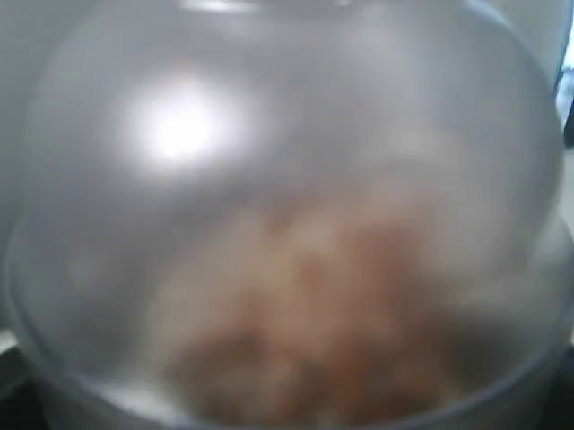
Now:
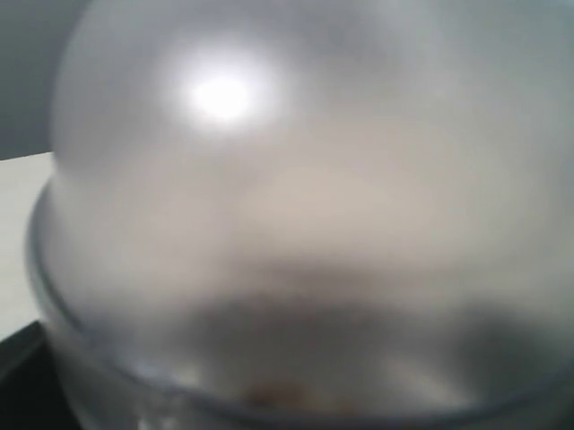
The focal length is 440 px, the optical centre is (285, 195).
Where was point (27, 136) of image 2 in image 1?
out of view
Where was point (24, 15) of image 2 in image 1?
out of view
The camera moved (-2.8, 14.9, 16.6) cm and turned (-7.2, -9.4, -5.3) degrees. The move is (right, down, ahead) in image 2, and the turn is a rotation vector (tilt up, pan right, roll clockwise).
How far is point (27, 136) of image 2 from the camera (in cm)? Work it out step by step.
In image 1: out of view, so can't triangulate
Depth ≈ 70.1 cm
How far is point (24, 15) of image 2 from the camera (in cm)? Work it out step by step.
In image 1: out of view, so can't triangulate
Depth ≈ 61.7 cm
